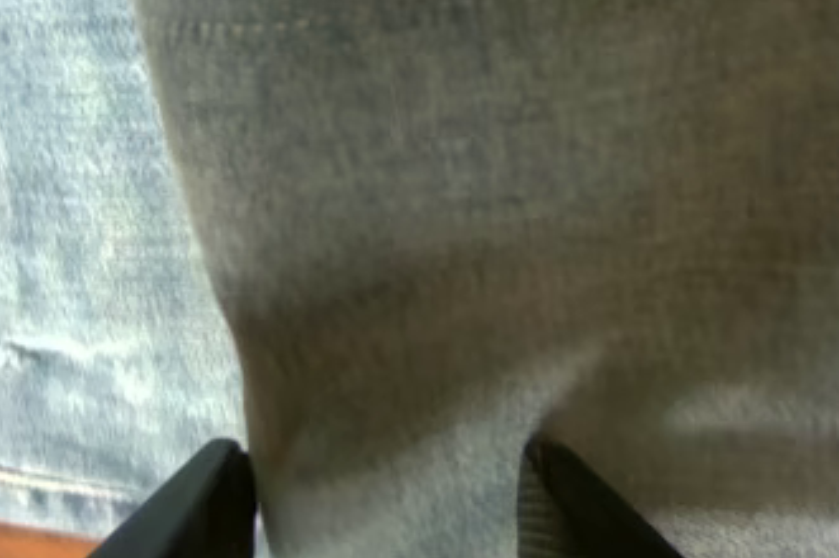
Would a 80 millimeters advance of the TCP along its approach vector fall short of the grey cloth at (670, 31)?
No.
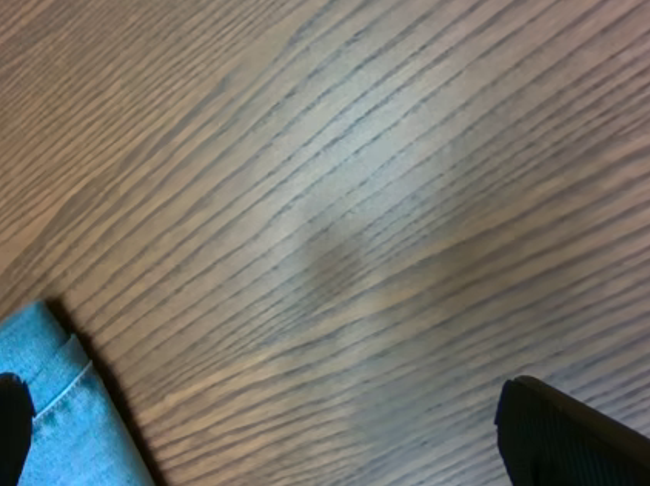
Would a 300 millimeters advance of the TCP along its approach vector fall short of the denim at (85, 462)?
No.
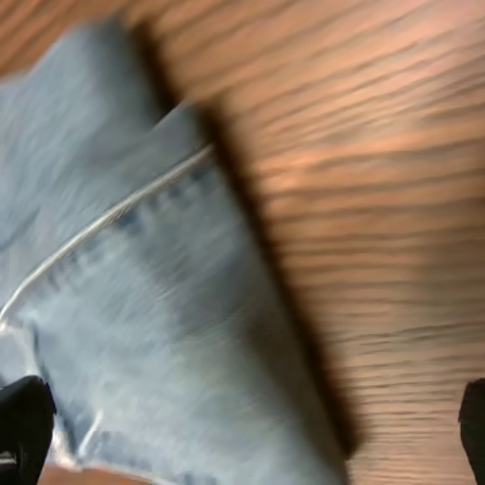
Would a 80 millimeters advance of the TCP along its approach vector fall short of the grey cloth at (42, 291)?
Yes.
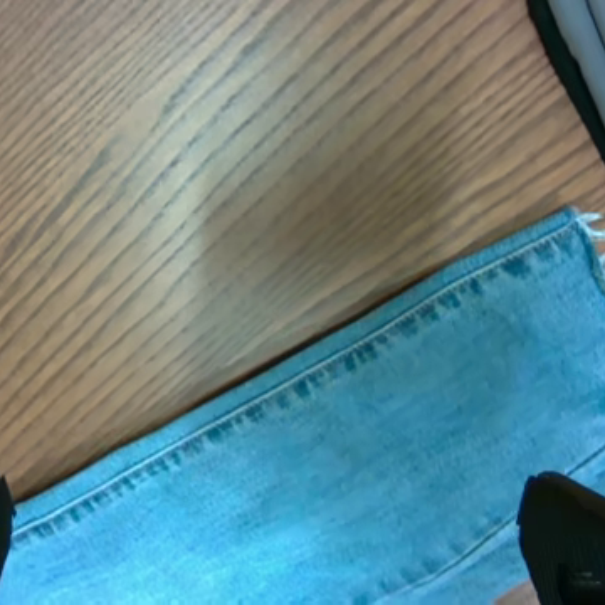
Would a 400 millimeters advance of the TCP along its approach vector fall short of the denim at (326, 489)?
No.
